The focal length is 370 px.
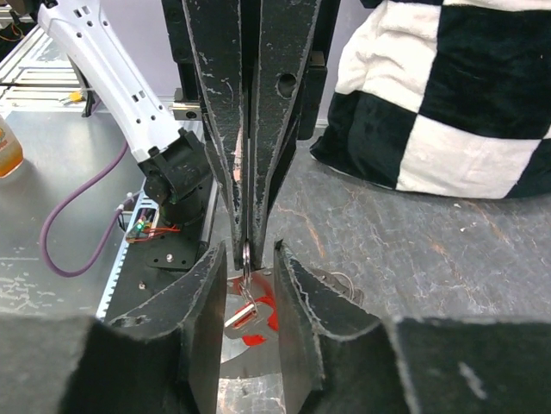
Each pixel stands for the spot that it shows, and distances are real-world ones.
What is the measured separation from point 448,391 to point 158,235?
54.4 centimetres

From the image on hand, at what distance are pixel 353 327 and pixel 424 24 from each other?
49.8 cm

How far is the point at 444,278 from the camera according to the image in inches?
20.42

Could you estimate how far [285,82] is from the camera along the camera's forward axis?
0.486 ft

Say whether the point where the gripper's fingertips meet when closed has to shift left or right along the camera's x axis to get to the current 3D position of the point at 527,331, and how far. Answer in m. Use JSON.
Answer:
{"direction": "right", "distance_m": 0.033}

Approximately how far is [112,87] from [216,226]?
0.247 m

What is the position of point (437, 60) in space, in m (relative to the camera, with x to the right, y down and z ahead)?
(0.204, -0.185, 0.481)

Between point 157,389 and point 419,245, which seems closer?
point 157,389

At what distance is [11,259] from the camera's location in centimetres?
51.9

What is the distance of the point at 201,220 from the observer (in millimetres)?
558

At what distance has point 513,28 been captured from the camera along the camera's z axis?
0.430 meters

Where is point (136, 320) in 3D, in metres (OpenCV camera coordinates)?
(-0.028, 0.023, 0.073)

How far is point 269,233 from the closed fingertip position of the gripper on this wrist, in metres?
0.413

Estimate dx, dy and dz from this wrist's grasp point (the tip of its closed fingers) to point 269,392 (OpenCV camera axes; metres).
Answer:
(0.003, 0.193, 0.271)

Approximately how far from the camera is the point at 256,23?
139 millimetres

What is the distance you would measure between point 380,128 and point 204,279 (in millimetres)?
518

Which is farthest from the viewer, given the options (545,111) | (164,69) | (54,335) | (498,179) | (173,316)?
(164,69)

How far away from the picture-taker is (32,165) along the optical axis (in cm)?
64.1

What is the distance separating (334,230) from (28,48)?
90.8 cm

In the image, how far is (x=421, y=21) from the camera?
470mm

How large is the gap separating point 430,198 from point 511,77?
0.692 ft

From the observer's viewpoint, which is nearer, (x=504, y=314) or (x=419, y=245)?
(x=504, y=314)

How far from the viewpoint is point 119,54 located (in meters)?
0.415

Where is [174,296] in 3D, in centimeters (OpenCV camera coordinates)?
(-2.5, 2.2, 9.0)

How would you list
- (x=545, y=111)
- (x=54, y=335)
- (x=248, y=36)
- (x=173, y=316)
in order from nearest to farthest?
(x=54, y=335) < (x=173, y=316) < (x=248, y=36) < (x=545, y=111)

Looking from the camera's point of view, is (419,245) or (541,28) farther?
(419,245)

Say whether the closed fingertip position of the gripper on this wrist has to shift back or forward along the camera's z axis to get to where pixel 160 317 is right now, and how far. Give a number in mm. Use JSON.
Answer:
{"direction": "back", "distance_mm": 74}
